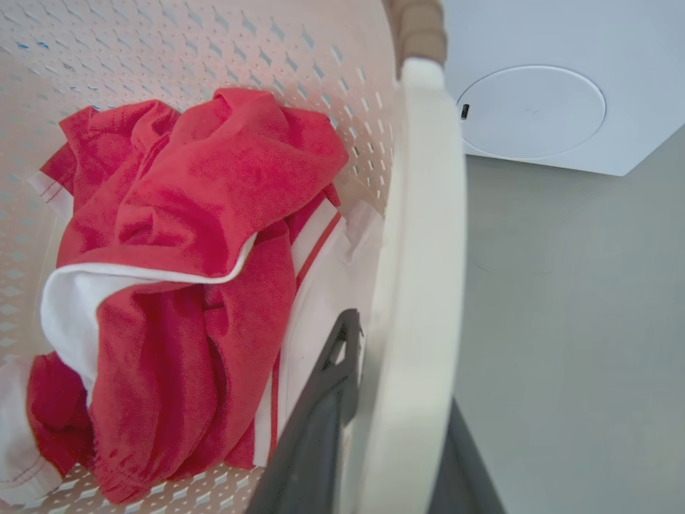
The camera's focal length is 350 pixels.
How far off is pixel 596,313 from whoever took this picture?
I'd say 24.8 cm.
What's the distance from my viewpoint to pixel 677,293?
Somewhere near 23.5 cm.
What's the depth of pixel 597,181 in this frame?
Close to 26.8 cm.
